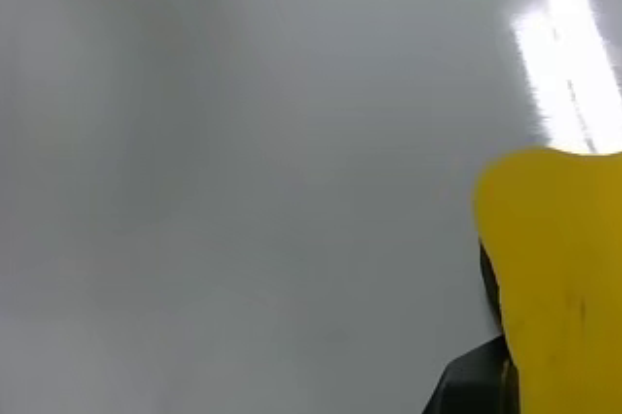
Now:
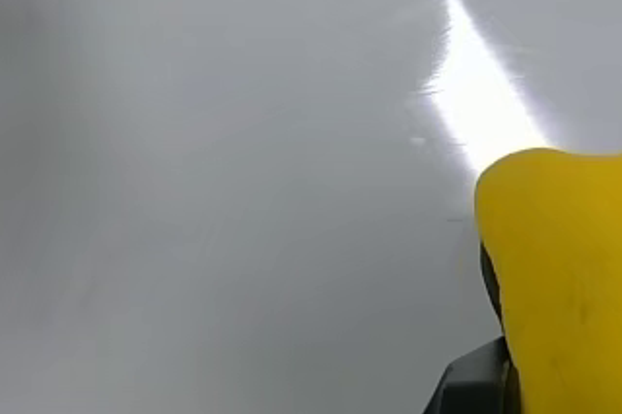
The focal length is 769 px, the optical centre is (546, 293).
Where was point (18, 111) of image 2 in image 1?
[119, 142]
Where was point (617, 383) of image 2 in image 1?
moved
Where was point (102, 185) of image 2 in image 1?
[202, 260]
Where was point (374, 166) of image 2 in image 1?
hidden
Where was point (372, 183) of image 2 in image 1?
hidden
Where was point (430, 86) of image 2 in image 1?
hidden
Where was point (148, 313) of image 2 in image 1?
out of view
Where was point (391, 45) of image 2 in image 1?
hidden
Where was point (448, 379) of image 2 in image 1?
on the gripper
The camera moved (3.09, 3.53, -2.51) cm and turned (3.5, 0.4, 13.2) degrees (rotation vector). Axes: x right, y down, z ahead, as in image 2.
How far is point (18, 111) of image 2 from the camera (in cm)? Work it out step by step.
Same point in image 1: (119, 142)
Lens distortion: too large to triangulate
Depth ≈ 14.9 cm
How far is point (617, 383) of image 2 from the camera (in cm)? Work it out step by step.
Same point in image 1: it moved, so can't triangulate
Depth ≈ 8.3 cm
